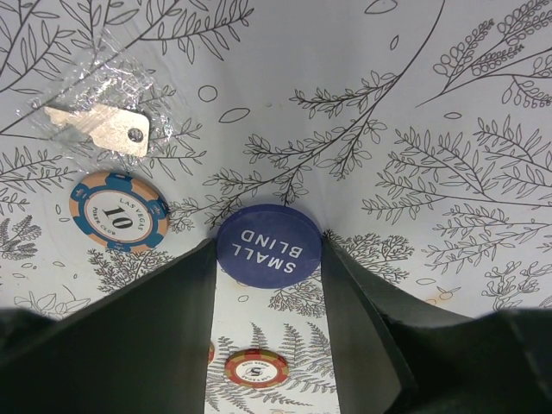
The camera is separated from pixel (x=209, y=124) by 11.9 centimetres.
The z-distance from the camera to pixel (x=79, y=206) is 13.8 centimetres.
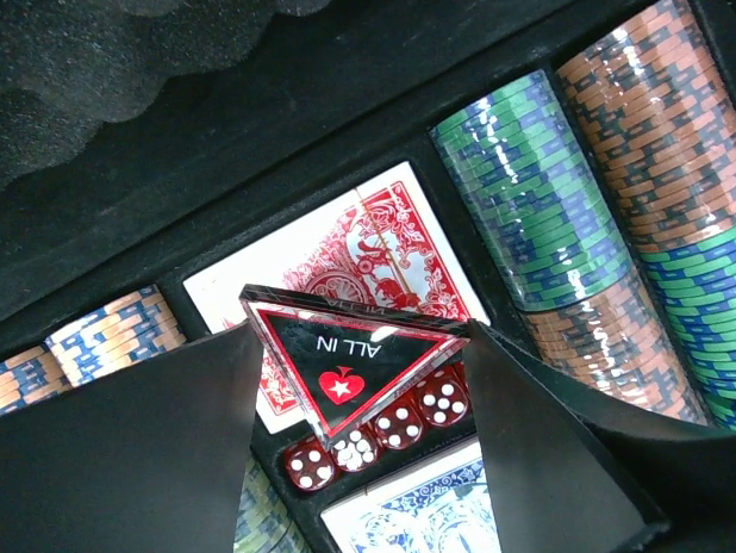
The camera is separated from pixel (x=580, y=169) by 14.1 centimetres.
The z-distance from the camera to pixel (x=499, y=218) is 14.5 centimetres.
